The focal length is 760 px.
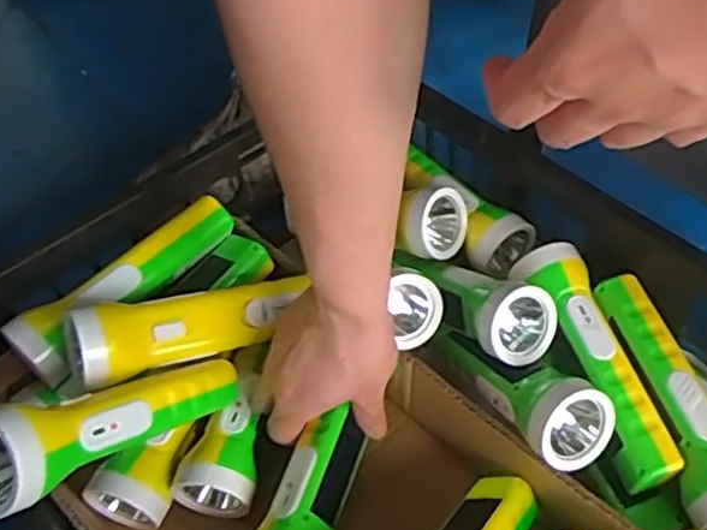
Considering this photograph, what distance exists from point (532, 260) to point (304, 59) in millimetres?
276

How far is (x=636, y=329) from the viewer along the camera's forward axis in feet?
1.588

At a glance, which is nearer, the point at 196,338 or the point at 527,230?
the point at 196,338

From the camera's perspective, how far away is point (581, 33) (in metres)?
0.220

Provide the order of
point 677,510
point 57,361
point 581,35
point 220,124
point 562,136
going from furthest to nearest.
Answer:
point 220,124 → point 57,361 → point 677,510 → point 562,136 → point 581,35

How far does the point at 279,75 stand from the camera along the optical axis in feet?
1.007

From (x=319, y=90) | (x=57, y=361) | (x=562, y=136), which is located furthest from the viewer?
(x=57, y=361)

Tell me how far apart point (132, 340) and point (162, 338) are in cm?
1.8

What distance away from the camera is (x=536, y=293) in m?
0.488

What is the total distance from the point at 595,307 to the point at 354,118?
247mm

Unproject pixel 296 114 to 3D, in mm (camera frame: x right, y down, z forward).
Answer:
(-23, -62, 319)

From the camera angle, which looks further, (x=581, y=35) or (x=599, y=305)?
(x=599, y=305)

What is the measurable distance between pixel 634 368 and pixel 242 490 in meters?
0.265

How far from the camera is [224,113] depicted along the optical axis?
0.676m

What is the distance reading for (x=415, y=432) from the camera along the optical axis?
55.7 centimetres

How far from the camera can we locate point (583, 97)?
0.240 m

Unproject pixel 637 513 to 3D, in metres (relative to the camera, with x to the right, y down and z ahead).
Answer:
(0.179, 0.157, 0.468)

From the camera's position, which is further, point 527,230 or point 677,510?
point 527,230

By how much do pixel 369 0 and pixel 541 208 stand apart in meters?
0.326

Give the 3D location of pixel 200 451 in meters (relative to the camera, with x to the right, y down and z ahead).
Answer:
(-0.099, 0.121, 0.506)

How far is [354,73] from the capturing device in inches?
11.97

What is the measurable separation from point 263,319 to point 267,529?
5.43 inches

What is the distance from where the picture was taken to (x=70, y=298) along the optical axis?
0.526 m
